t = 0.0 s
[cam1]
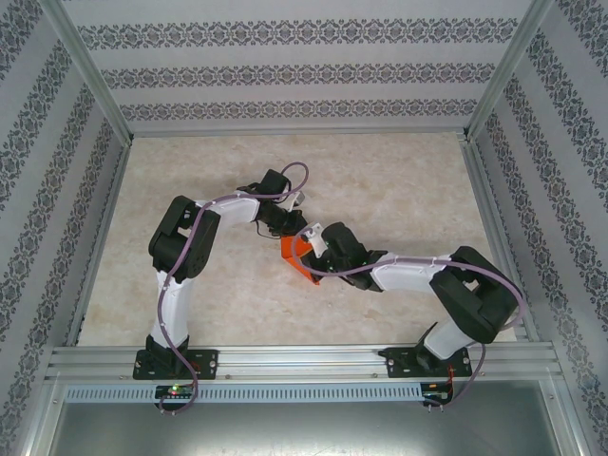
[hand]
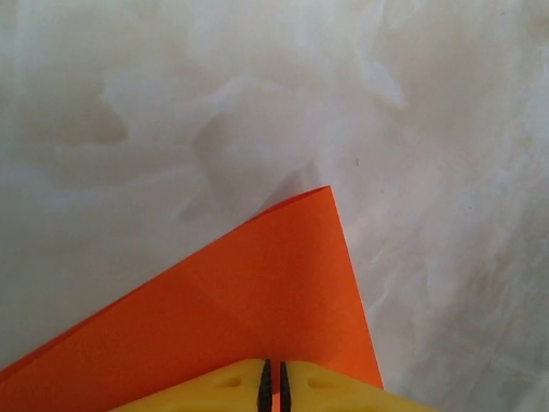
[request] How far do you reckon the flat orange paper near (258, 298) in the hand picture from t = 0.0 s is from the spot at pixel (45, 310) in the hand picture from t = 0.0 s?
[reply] about 4.0 cm
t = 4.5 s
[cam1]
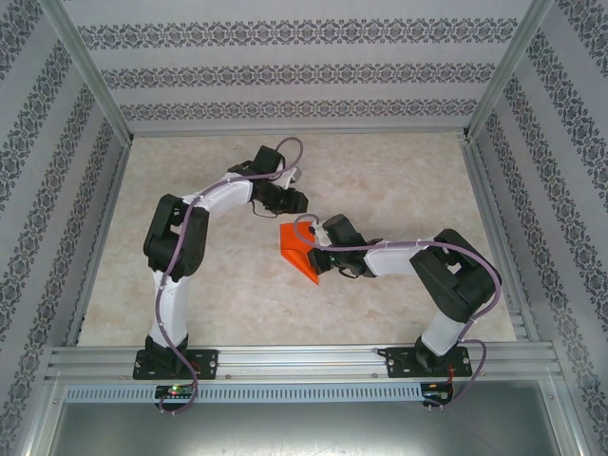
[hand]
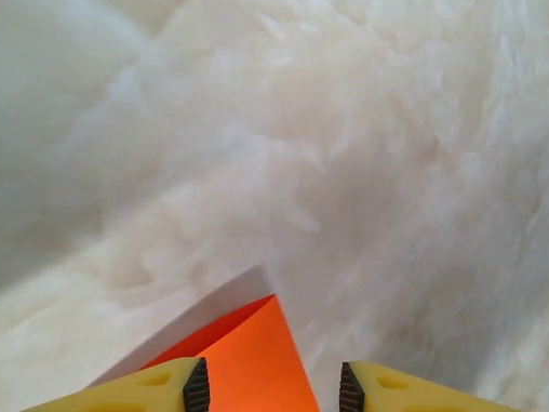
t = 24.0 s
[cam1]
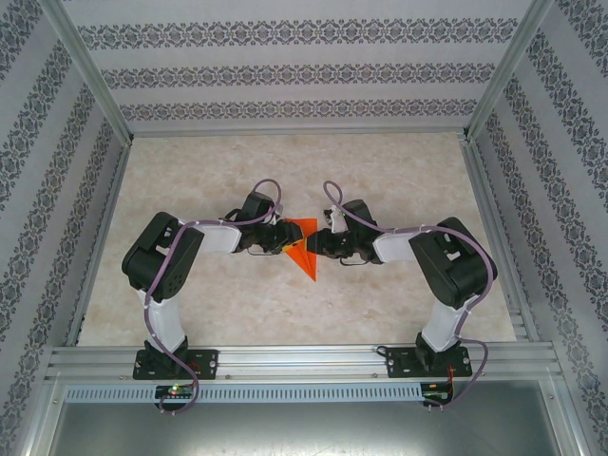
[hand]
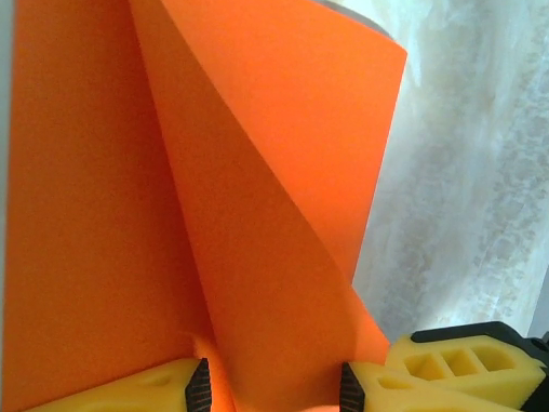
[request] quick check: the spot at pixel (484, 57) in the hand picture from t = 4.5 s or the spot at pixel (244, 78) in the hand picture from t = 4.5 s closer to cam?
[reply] the spot at pixel (244, 78) in the hand picture from t = 4.5 s
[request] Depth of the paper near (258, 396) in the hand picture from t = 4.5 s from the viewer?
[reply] about 15.3 cm
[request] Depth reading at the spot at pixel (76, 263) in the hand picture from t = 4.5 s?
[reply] about 12.0 cm
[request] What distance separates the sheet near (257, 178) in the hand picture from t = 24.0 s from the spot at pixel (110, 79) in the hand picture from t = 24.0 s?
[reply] about 3.0 cm
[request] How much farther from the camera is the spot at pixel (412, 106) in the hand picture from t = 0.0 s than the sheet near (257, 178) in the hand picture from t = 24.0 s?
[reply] 2.9 cm
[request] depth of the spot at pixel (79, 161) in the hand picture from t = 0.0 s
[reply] about 6.5 cm
